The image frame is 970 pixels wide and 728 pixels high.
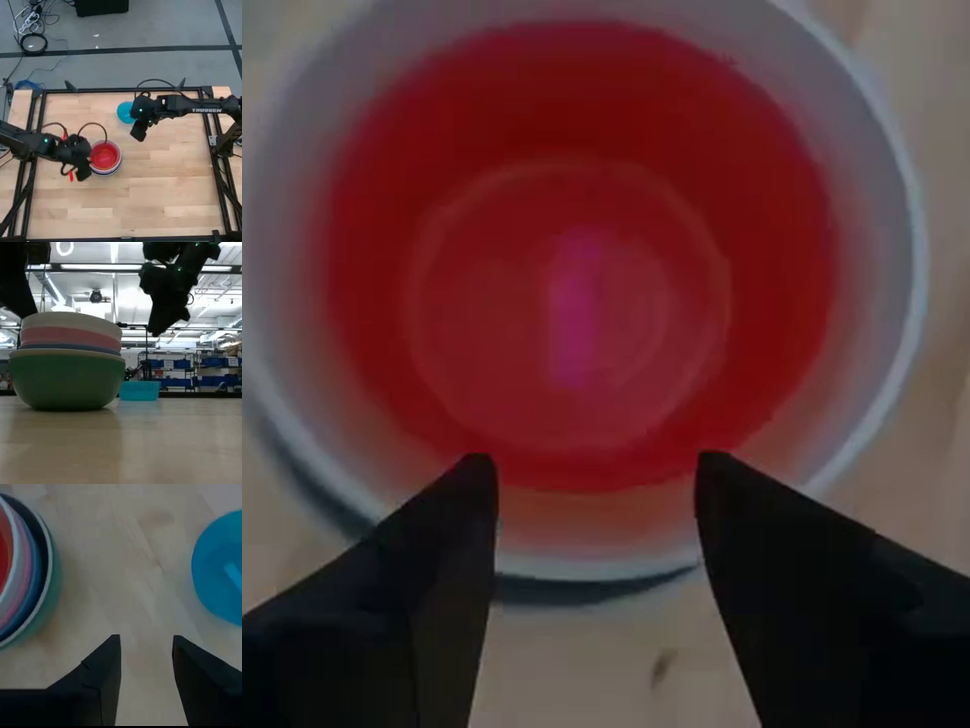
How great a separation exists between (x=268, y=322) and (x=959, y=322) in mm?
264

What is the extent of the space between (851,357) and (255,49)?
265 millimetres

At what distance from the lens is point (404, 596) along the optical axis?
60mm

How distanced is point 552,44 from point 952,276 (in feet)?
0.671

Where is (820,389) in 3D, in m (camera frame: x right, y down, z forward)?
(0.052, 0.006, 0.164)

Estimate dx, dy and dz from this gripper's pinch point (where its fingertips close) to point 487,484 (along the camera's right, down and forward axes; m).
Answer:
(-0.016, -0.003, -0.018)

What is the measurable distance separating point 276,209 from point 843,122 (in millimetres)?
138

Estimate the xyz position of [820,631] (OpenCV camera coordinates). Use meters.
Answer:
(0.022, 0.028, 0.071)

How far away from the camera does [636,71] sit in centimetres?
17.7

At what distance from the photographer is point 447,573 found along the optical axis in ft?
0.225

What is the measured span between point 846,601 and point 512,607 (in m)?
0.184

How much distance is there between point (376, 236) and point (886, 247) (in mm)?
131

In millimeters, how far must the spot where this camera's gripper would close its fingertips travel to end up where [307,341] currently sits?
87

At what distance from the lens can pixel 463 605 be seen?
7.8 cm

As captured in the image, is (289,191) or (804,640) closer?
(804,640)

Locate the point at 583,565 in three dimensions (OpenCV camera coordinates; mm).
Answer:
(-5, 43, 141)

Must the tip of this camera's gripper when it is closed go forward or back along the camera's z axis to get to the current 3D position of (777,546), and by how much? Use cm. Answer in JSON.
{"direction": "back", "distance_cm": 3.0}

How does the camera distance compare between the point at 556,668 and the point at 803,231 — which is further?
the point at 556,668

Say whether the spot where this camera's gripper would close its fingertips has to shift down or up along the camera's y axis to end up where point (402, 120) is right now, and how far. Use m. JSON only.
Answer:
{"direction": "up", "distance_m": 0.085}

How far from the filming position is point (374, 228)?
0.176 m

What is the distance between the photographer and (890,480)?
0.265 metres

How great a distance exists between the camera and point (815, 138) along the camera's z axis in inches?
6.63

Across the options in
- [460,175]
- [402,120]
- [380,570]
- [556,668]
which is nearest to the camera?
[380,570]

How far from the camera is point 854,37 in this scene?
1.022ft

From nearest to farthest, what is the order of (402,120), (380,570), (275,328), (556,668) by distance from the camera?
(380,570), (275,328), (402,120), (556,668)

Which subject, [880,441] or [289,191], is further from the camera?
[880,441]

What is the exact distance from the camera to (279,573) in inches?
8.59
